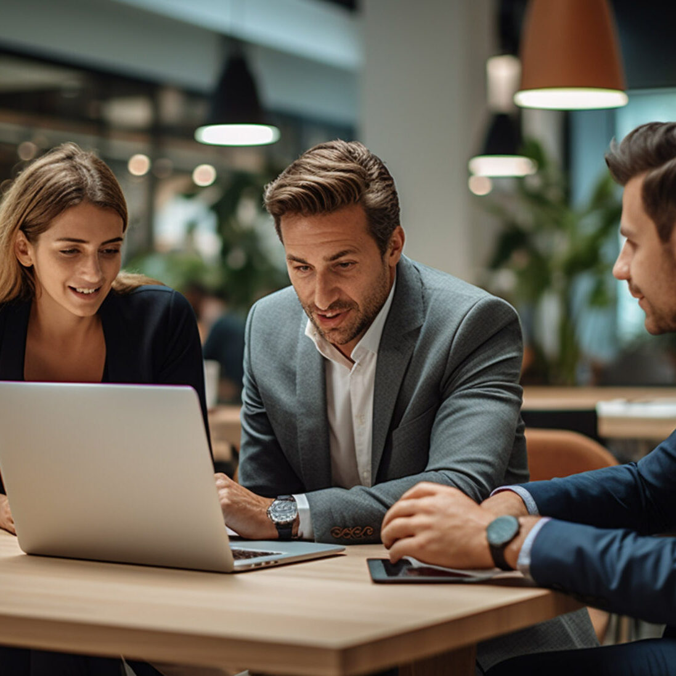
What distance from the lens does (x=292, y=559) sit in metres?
1.61

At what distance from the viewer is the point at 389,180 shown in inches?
84.5

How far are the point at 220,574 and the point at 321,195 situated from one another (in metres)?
0.81

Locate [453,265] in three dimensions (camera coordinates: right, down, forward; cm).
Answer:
(74, -47, 671)

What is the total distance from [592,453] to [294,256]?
43.8 inches

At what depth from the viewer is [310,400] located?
213cm

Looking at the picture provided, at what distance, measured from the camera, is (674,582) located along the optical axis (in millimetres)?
1351

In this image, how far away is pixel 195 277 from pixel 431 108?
3126 millimetres

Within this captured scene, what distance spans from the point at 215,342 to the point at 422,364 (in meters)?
4.87

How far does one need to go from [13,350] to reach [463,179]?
4894 mm

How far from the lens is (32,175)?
2301 mm

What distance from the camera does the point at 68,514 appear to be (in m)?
1.63

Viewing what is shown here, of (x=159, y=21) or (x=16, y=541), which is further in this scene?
(x=159, y=21)

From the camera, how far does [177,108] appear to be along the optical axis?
31.6 ft

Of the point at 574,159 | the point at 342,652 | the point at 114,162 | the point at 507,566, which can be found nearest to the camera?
the point at 342,652

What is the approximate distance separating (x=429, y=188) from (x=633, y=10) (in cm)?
255

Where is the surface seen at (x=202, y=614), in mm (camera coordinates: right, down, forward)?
(-163, 331, 1258)

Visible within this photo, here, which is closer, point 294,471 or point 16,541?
point 16,541

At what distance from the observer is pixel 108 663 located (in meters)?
1.81

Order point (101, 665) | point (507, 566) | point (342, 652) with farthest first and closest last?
point (101, 665) > point (507, 566) > point (342, 652)

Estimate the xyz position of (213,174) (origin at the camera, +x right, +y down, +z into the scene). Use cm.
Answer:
(-116, -153, 980)

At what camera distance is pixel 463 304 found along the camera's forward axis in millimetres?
2082

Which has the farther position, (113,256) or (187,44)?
(187,44)
